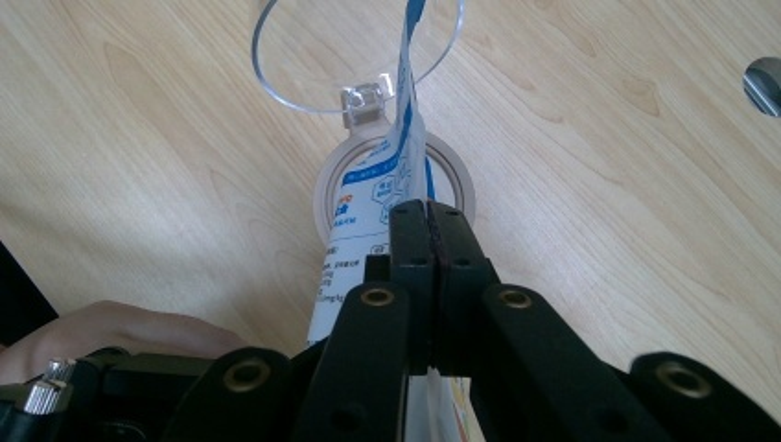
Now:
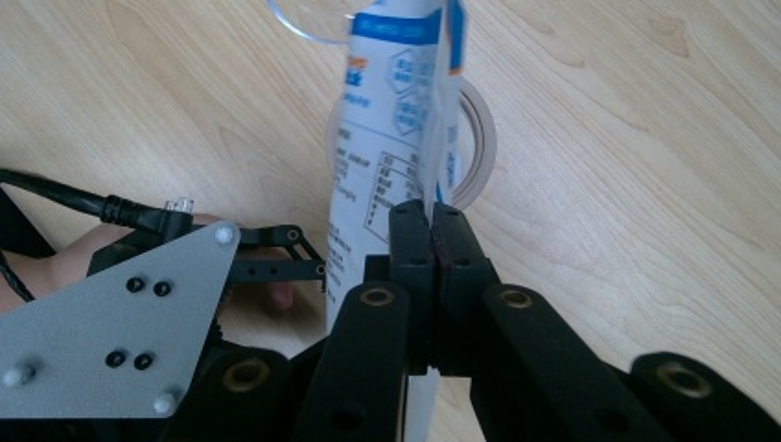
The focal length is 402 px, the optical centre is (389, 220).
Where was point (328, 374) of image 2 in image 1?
on the gripper
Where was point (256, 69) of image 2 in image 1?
[249, 114]
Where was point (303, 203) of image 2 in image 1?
[289, 247]
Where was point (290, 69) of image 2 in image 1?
[281, 115]
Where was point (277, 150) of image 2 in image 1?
[266, 194]
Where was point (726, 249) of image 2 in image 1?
[696, 300]
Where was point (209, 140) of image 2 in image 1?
[199, 183]
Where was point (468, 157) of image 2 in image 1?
hidden
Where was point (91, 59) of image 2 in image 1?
[86, 100]
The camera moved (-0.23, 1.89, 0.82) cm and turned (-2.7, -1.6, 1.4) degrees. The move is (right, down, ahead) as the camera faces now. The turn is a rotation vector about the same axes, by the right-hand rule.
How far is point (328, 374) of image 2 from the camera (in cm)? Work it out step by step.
Same point in image 1: it moves with the camera, so can't triangulate
Estimated depth ≈ 5.5 cm
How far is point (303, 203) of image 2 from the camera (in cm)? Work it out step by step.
Same point in image 1: (289, 247)
Lens distortion: small
With the camera's turn undone = (289, 247) rotated by (2.7, 1.6, -1.4) degrees = (301, 230)
Disparity in y = 230 − 203 = 27 px
Pixels from centre = 230 − 220 = 10 px
Depth = (focal length × move down − pixels from centre × move ahead) ÷ disparity = (402 × 1.89 − 10 × 0.82) ÷ 27 = (759.78 − 8.2) ÷ 27 = 751.58 ÷ 27 = 27.8 cm
